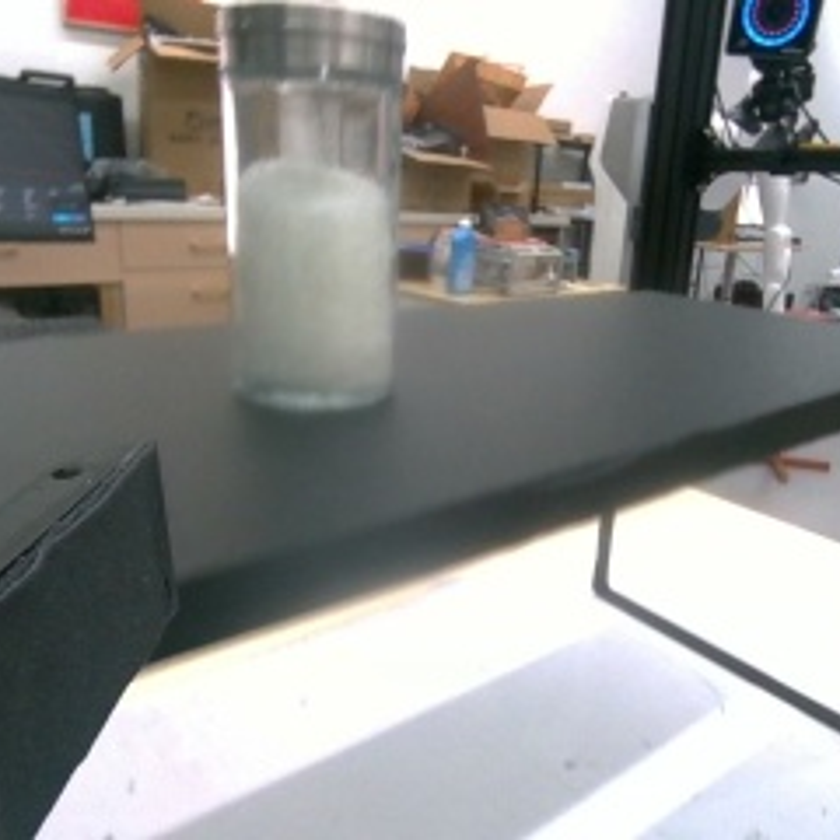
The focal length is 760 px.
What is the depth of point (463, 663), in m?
0.450
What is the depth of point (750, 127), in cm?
127.5
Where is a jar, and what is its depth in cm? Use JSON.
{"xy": [309, 57], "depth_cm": 18.4}
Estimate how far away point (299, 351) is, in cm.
20.0
